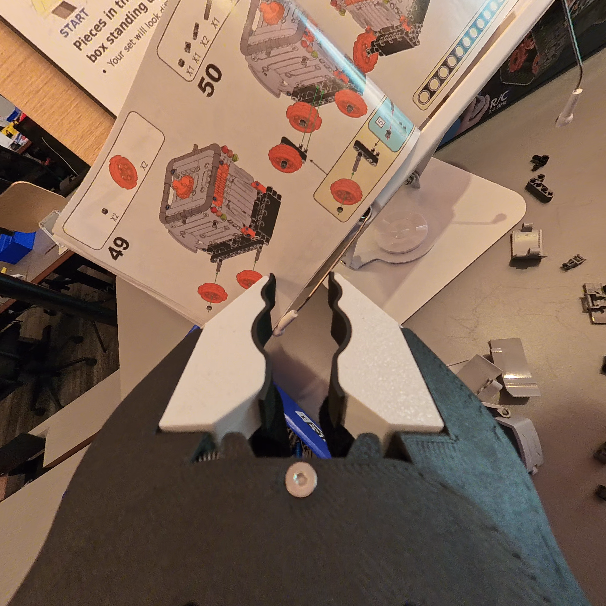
Looking through the camera, the spot at (15,157) is about 274.2 cm away.
As for the spot at (266,283) and the spot at (18,125), the farther away is the spot at (18,125).
Measured from the camera, the spot at (106,60) is 12.3 cm away.
In camera coordinates, the spot at (520,523) has a depth of 4.7 cm.
From where the picture was taken, the spot at (101,78) is about 12.3 cm away.
